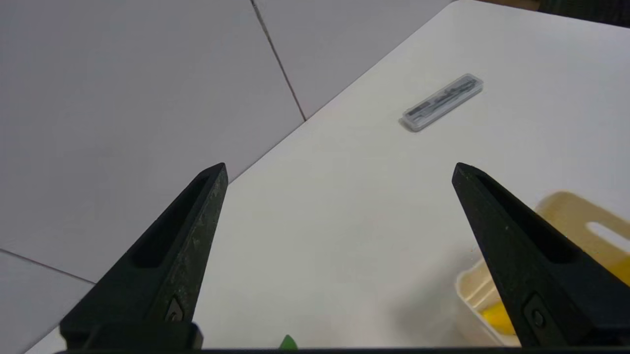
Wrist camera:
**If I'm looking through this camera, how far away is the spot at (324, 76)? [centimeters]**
About 52.8 cm from the camera.

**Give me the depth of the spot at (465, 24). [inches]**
About 22.6 in.

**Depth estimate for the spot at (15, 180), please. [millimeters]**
Close to 336 mm.

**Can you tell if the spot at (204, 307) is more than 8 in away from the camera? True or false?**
True

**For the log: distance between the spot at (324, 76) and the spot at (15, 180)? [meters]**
About 0.424 m, straight-line.

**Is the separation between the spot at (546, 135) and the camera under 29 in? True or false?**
True

